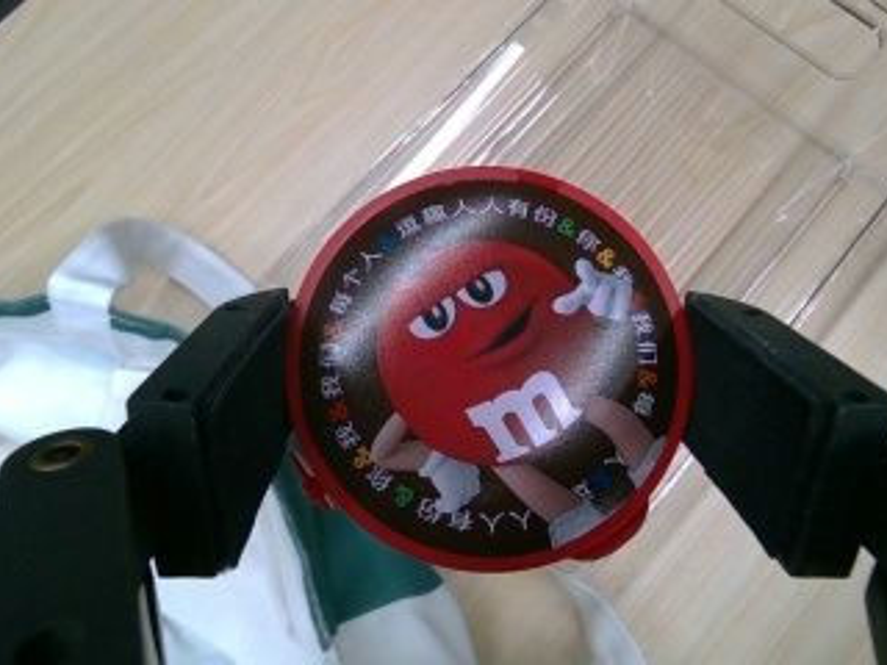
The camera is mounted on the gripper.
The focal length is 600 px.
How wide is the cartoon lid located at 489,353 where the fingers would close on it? approximately 6 centimeters
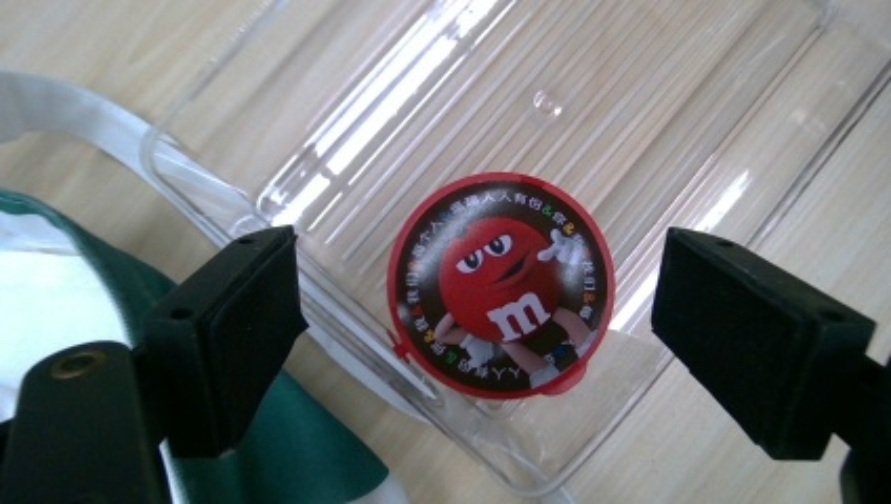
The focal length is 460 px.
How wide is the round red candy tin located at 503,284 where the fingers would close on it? approximately 6 centimeters
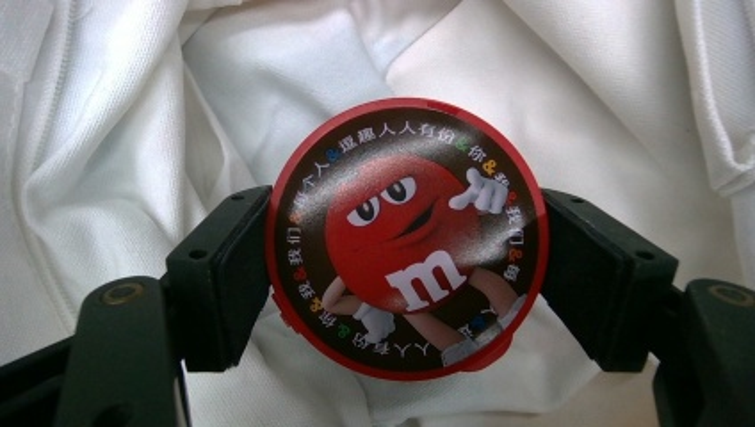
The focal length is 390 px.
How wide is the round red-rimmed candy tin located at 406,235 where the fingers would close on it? approximately 6 centimeters
